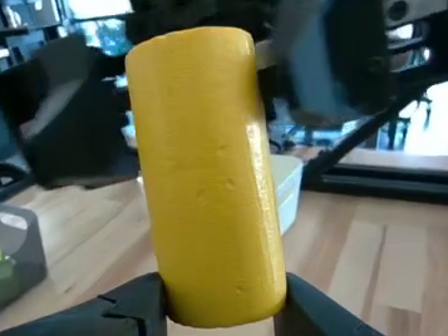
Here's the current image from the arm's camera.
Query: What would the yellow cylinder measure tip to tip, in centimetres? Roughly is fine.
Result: approximately 7 centimetres
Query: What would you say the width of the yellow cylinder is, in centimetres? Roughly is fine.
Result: approximately 3 centimetres
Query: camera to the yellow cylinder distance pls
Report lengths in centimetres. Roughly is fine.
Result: approximately 9 centimetres
